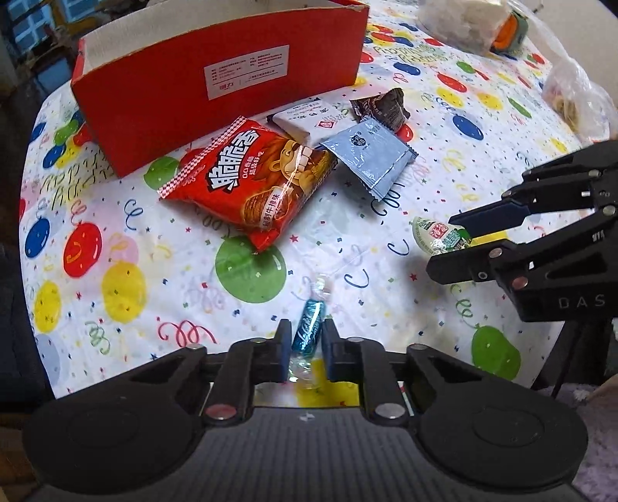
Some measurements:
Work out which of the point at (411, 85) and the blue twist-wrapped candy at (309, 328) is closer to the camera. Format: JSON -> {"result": "blue twist-wrapped candy at (309, 328)"}
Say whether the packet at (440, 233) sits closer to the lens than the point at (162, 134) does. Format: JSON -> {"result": true}
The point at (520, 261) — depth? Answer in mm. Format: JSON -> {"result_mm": 97}
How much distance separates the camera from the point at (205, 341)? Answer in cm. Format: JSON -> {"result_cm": 16.4}
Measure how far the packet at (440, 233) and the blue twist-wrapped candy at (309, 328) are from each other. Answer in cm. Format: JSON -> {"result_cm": 9.6}
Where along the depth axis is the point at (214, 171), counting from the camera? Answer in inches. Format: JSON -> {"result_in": 7.7}
